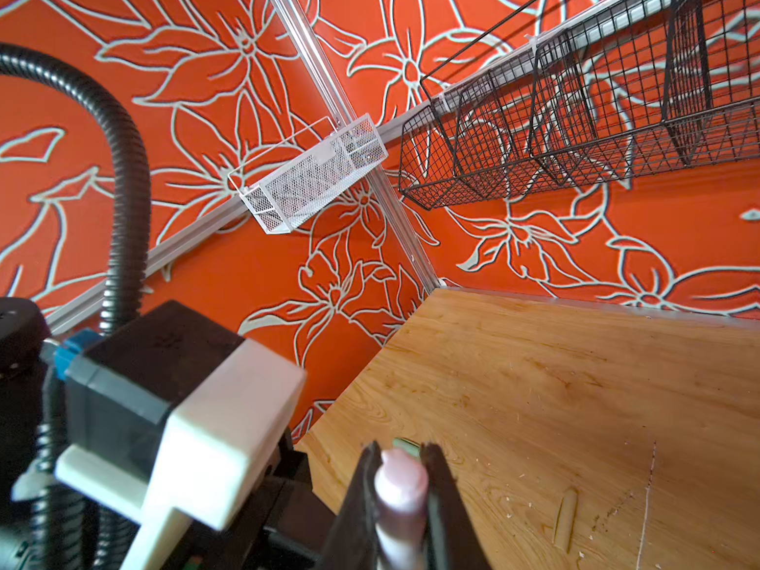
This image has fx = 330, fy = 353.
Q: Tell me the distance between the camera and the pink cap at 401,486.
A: Around 7.4 cm.
